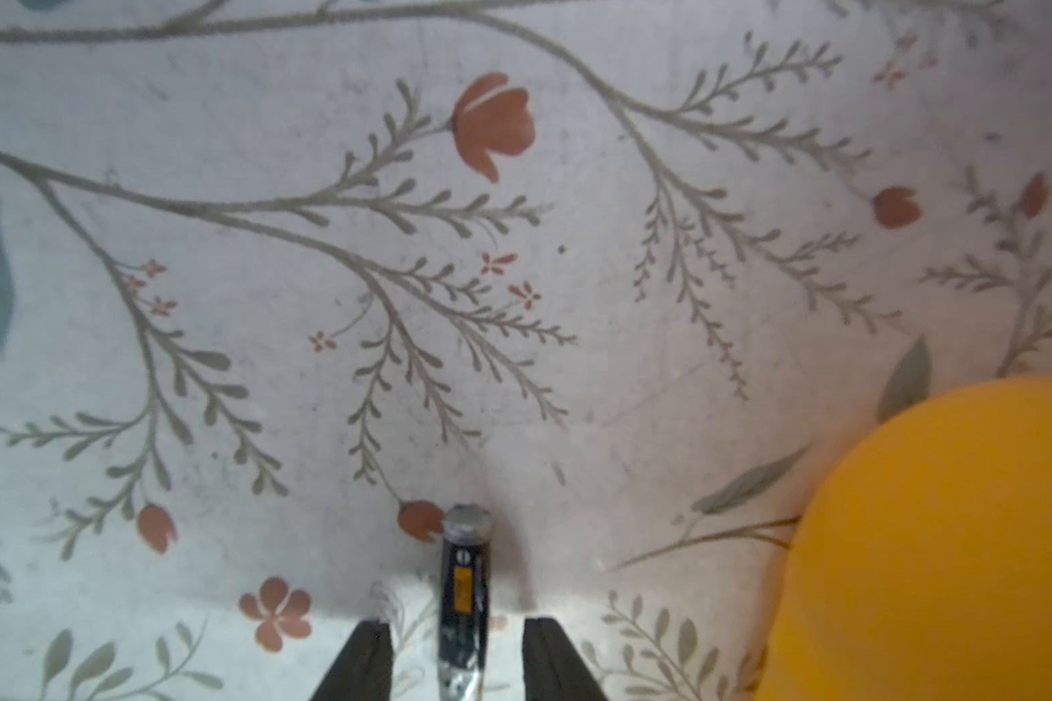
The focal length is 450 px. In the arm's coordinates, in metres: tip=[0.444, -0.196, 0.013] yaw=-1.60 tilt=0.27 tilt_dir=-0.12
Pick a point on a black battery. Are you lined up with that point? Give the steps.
Black battery: at (464, 583)
Going straight down, the gripper lands at: (469, 637)
Offset right in the picture: about -0.001 m
Offset up in the picture: about 0.012 m
Picture right, in the arm's axes = (cos(yaw), sin(yaw)) = (cos(-1.60), sin(-1.60)) = (-0.029, -1.000)
Picture up, in the arm's axes = (-sin(yaw), cos(yaw)) = (1.000, -0.029)
Move = offset right * picture right + offset up * picture up = -0.001 * (-0.029, -1.000) + 0.012 * (1.000, -0.029) = (0.012, 0.001) m
Target = tip + move = (0.444, -0.196) + (0.012, 0.001) = (0.456, -0.195) m
Length of the move = sqrt(0.012^2 + 0.001^2) = 0.012 m
Lined up (within 0.02 m)? 0.012 < 0.02, so yes
